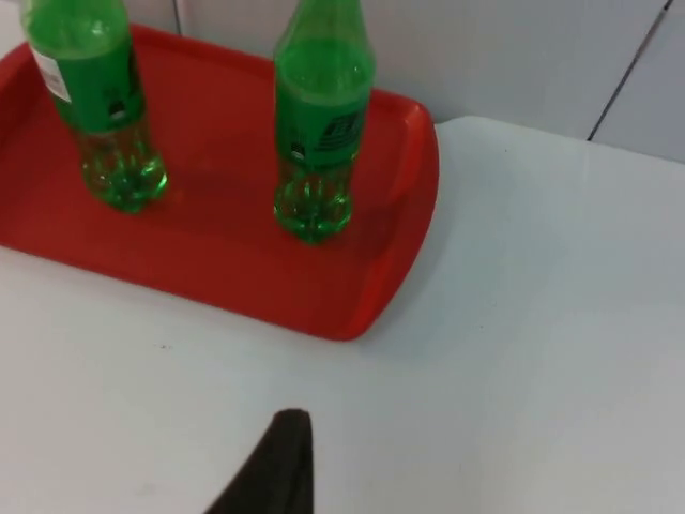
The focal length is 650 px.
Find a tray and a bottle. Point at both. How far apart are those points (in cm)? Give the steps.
Tray: pixel (210, 245), depth: about 52.0 cm
Bottle: pixel (79, 38), depth: about 38.1 cm
Gap in the image plane: about 12.3 cm
Depth gap = 52.0 - 38.1 = 13.9 cm
Total distance = sqrt(gap in the image plane^2 + depth gap^2) = sqrt(12.3^2 + 13.9^2) = 18.6 cm
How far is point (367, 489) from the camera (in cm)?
43.7
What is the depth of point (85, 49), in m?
0.385
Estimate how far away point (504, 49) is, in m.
0.556
